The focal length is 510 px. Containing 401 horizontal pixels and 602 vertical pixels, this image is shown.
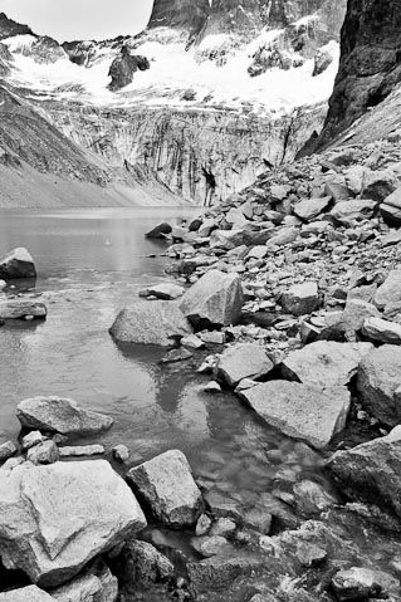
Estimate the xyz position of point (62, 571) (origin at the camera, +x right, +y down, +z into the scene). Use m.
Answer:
(-1.24, 2.39, 4.47)

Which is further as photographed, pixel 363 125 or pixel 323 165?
pixel 363 125

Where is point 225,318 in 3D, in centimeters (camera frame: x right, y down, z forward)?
(61, 43, 1316)

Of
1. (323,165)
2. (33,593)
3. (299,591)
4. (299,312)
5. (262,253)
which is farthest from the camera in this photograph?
(323,165)

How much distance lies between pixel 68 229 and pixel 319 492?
48150 mm

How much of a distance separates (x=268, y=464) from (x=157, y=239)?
32.5 metres

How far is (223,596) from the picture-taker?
502 centimetres

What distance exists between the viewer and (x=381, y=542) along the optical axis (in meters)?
5.85

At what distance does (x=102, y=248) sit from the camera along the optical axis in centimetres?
3431

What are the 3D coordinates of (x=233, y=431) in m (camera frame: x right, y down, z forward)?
(0.51, 2.12, 8.37)

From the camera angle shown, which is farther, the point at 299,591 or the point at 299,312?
the point at 299,312

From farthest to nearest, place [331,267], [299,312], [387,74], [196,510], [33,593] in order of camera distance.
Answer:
[387,74] → [331,267] → [299,312] → [196,510] → [33,593]

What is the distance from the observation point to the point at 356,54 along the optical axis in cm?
6277

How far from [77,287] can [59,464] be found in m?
15.4

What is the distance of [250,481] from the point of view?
6.95m

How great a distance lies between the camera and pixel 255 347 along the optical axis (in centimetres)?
1045

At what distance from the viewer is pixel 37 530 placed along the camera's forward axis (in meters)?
4.58

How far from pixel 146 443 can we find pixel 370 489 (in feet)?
11.0

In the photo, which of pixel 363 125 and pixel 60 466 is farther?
pixel 363 125

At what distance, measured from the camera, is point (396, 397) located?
301 inches

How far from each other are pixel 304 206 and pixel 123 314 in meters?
11.0

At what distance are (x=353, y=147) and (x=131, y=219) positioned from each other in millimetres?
48257

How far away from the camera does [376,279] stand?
45.6 feet
